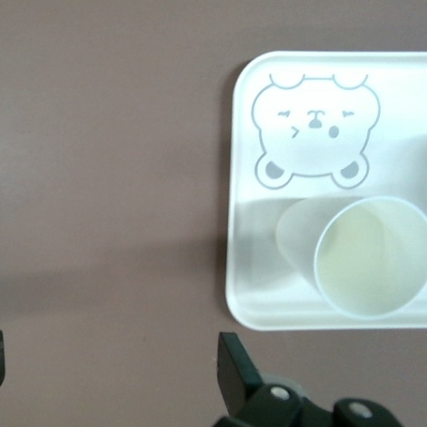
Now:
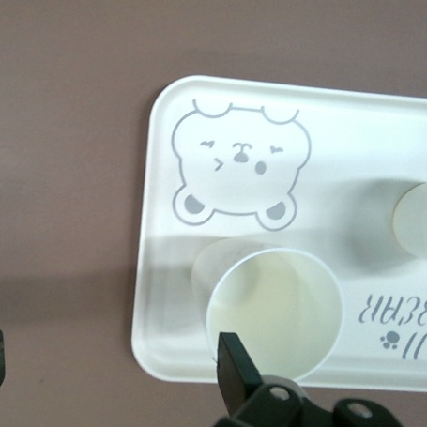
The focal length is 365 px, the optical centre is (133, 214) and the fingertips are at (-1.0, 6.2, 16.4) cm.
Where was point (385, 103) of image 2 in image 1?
out of view
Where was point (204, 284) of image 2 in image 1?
[294, 240]
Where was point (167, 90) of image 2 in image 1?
[248, 67]
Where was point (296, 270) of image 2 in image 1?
[380, 219]
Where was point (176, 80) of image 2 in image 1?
[256, 57]
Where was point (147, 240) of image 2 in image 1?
[236, 206]
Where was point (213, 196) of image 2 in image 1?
[291, 161]
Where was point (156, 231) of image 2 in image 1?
[241, 197]
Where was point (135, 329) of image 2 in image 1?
[228, 287]
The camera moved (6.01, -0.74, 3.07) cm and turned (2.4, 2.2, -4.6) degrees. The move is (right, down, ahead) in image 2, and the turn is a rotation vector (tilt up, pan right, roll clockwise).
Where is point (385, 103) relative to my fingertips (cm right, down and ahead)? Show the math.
In image 1: out of view, so can't triangulate
Estimated depth: about 26.0 cm
Right of the camera: about 18.2 cm
Down from the camera: about -8.0 cm
Offset = (right, down, depth) - fingertips = (18.2, -8.0, 26.0) - (-1.0, 6.2, 16.4) = (19.2, -14.2, 9.6) cm
Between the fingers? no
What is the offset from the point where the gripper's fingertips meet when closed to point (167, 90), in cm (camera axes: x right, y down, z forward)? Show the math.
In image 1: (248, 67)
Lens distortion: small
With the camera's turn undone = (248, 67) rotated by (-2.4, -2.2, 4.6) degrees = (242, 95)
Shift in x = 242 - 167 = 75 px
Pixels from centre = 242 - 133 = 109 px
Depth = (focal length * move right - pixels from centre * move ahead) / shift = (365 * 6.01 - 109 * 3.07) / 75 = (2193.65 - 334.63) / 75 = 1859.02 / 75 = 24.8 cm
Right of the camera = (x - centre x) * depth / focal length = (167 - 133) * 24.8 / 365 = 2.3 cm
Down from the camera = (y - centre y) * depth / focal length = (90 - 214) * 24.8 / 365 = -8.4 cm
Offset = (right, down, depth) - fingertips = (2.3, -8.4, 24.8) - (-1.0, 6.2, 16.4) = (3.3, -14.6, 8.4) cm
Between the fingers? no
